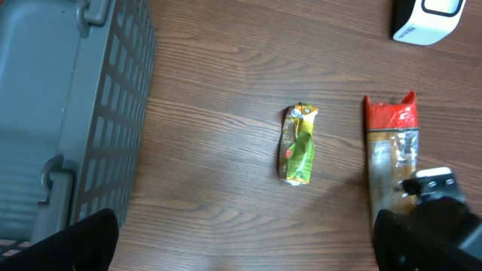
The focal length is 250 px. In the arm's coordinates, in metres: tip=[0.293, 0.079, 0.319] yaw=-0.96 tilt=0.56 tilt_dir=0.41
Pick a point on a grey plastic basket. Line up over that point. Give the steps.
Grey plastic basket: at (56, 87)
Going straight down, the gripper lands at: (217, 173)
Gap right in the picture ≈ -0.268 m
Gap up in the picture ≈ 0.139 m
Picture right, in the arm's axes = (cos(yaw), sin(yaw)) = (cos(-0.96), sin(-0.96)) = (0.574, -0.819)
Picture up, in the arm's axes = (-sin(yaw), cos(yaw)) = (0.819, 0.574)
Move = gap right × picture right + gap up × picture up = -0.268 × (0.574, -0.819) + 0.139 × (0.819, 0.574) = (-0.040, 0.299) m
New position = tip + move = (0.293, 0.079) + (-0.040, 0.299) = (0.253, 0.378) m
Length of the move = √((-0.040)² + 0.299²) = 0.302 m
Lined up before moving (within 0.02 m)? 0.302 ≥ 0.02, so no
